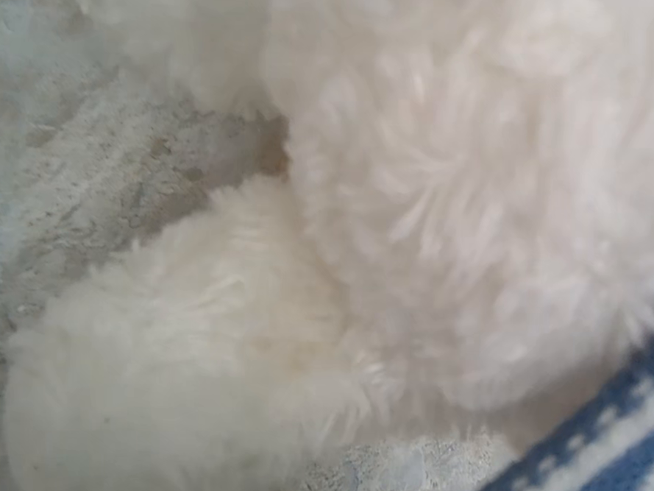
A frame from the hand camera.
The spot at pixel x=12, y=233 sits 7 inches from the camera.
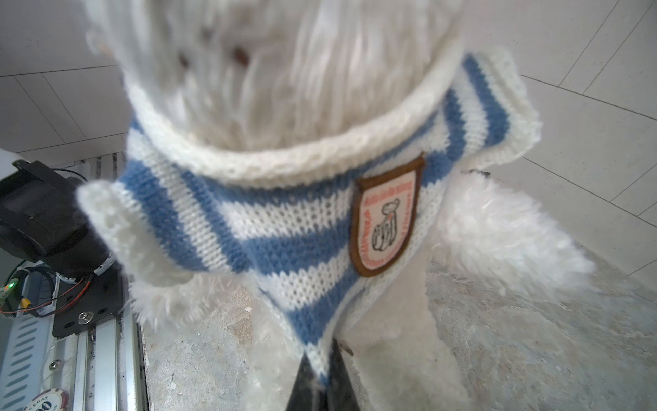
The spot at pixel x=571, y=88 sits 16 inches from the camera.
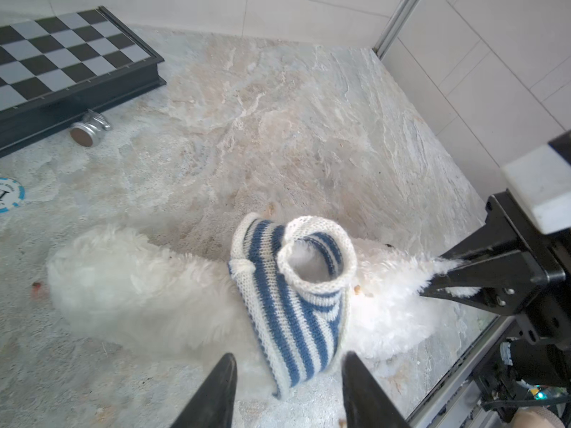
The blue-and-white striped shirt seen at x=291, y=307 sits 6 inches from the camera.
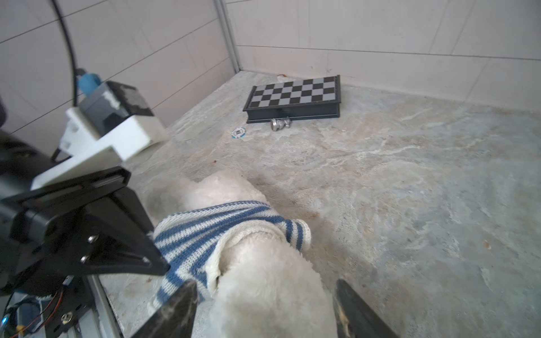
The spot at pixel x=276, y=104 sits 20 inches from the camera.
